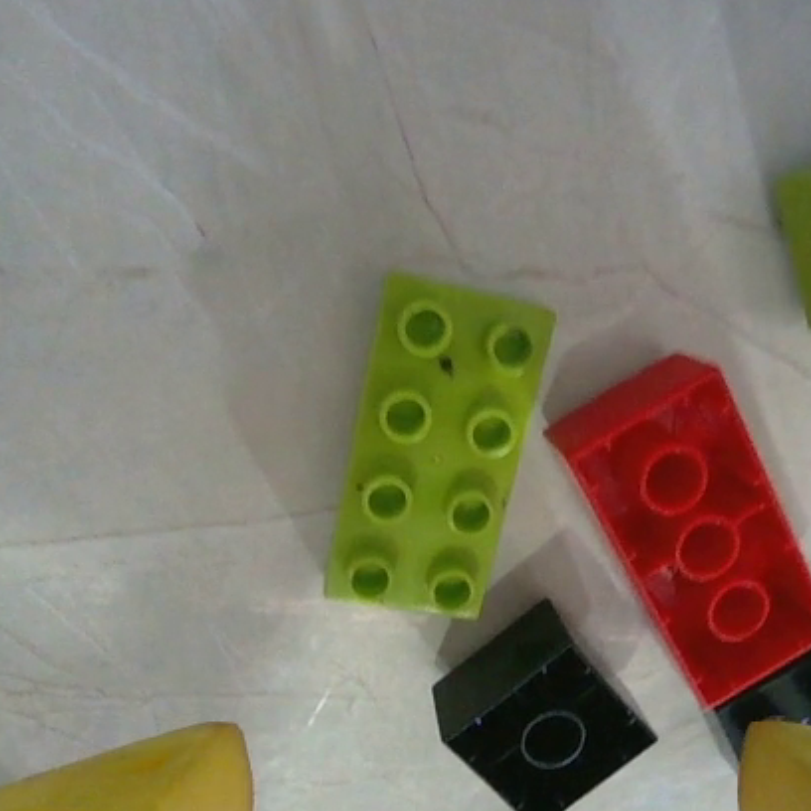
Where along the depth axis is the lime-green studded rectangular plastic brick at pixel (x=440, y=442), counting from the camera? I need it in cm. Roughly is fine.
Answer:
15
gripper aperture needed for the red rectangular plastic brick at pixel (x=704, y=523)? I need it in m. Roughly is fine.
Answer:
0.03
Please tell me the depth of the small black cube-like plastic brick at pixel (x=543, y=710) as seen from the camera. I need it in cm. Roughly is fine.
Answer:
15
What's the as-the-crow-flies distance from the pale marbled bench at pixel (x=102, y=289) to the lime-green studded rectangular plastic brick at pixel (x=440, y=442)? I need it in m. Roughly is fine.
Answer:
0.07
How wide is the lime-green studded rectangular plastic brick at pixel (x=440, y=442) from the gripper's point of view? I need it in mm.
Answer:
32
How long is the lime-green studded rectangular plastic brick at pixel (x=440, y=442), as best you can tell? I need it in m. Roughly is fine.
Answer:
0.06
